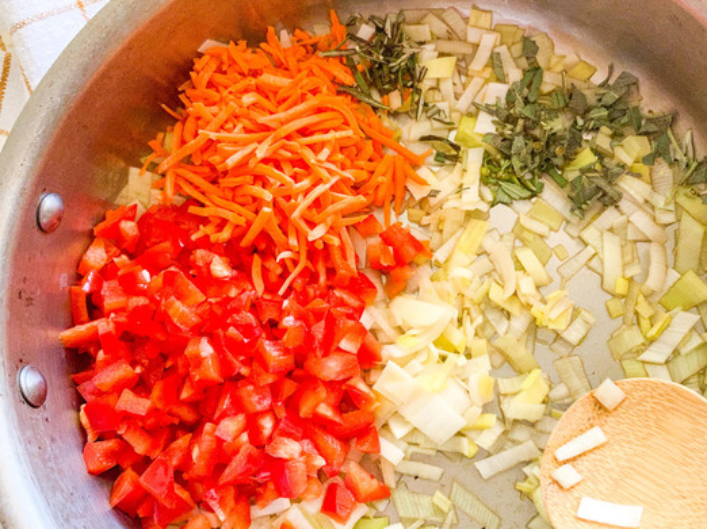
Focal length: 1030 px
<question>How long is the chopped leek at (507, 459) please (centimeters)?</question>
<answer>2.2</answer>
<question>Measure the width of the shredded carrot at (281, 153) from the image. (Unit: centimeters)</question>
<answer>8.3</answer>
<question>will need to grip the chopped leek at (507, 459), how wide is it
(Unit: centimeters)</question>
<answer>0.6</answer>
<question>Hey, how wide's the chopped green herb at (382, 61) (centimeters)?</question>
<answer>3.1</answer>
<question>How far does the camera sit from the chopped leek at (507, 459) (centimeters)?</question>
<answer>35.3</answer>
